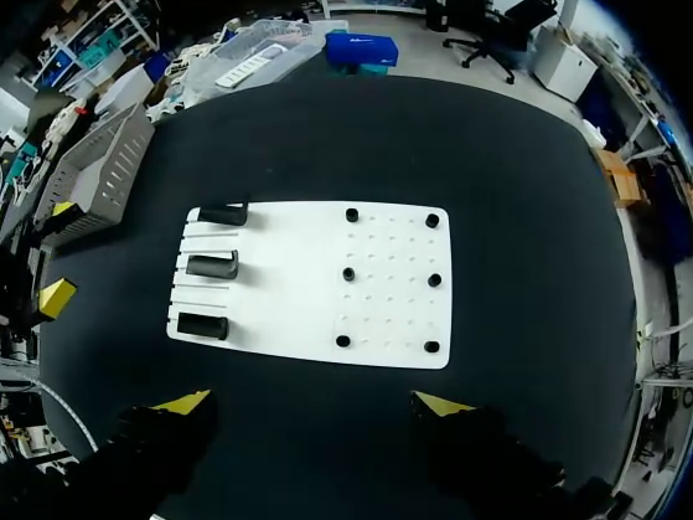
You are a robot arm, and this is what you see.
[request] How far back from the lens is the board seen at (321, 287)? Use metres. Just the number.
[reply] 0.243
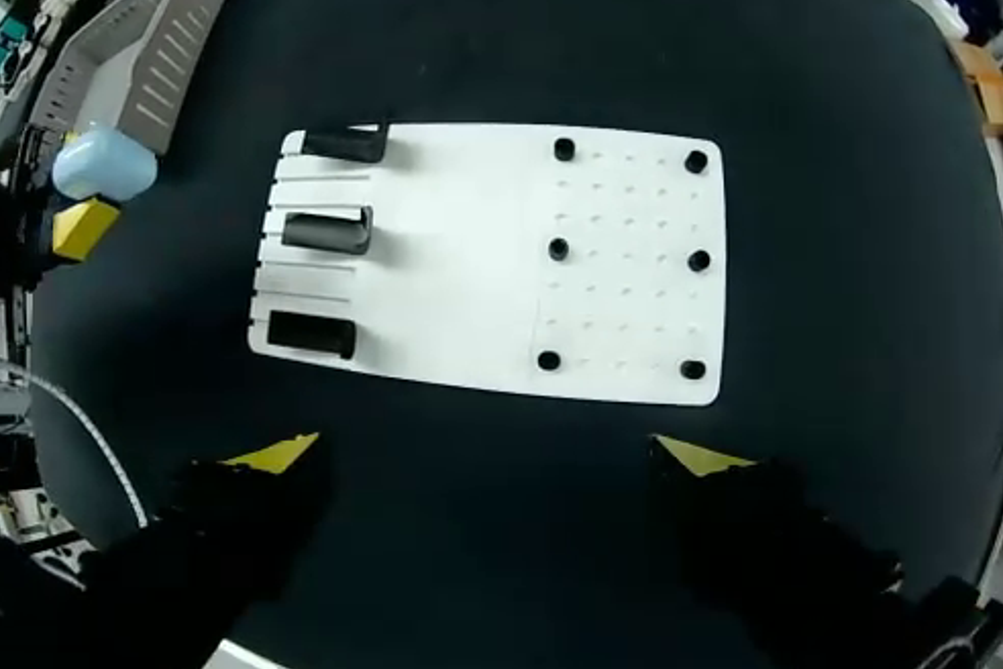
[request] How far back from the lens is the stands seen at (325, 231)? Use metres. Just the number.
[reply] 0.233
